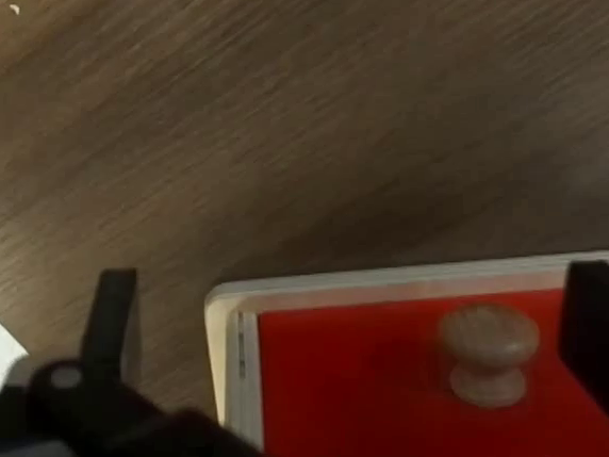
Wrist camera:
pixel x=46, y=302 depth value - 26 centimeters.
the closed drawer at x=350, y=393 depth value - 20 centimeters.
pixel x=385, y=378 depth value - 20 centimeters.
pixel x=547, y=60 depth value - 23 centimeters.
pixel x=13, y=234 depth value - 24 centimeters.
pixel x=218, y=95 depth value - 23 centimeters.
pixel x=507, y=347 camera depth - 19 centimeters.
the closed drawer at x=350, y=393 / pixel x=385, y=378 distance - 1 centimeter.
